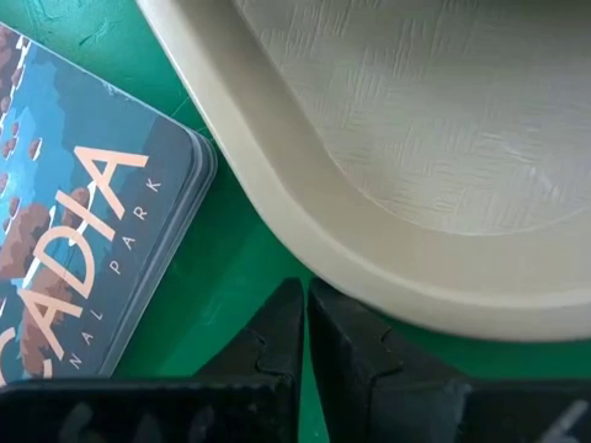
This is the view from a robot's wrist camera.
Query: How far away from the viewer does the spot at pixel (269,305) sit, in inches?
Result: 3.4
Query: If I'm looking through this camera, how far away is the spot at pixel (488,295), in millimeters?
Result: 96
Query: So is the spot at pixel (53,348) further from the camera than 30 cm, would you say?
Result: No
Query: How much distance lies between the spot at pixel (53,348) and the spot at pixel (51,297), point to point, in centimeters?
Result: 1.8
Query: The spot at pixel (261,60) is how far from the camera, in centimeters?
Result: 11.8
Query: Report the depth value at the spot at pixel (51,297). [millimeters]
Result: 133
